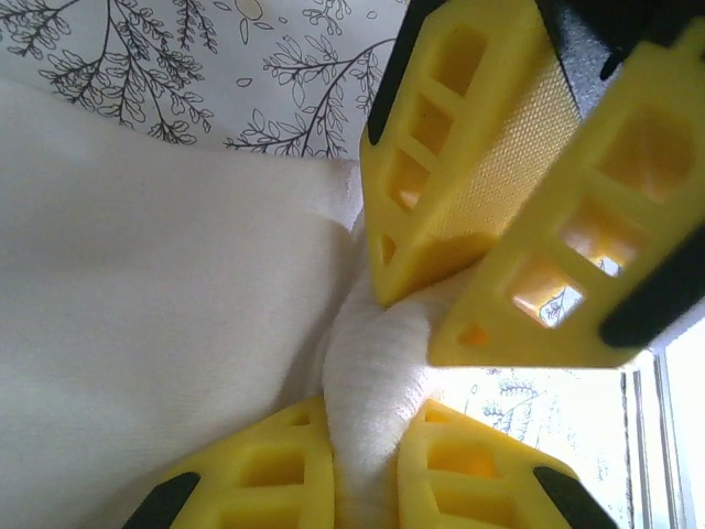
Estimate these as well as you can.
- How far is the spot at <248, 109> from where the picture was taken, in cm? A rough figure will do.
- Around 12 cm
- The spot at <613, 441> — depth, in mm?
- Around 196 mm
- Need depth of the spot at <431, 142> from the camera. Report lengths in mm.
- Around 84 mm
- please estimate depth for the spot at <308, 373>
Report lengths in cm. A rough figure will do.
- Around 11 cm
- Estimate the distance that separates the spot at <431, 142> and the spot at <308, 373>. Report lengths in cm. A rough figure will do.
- Around 6 cm
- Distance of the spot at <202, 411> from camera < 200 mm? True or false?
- True
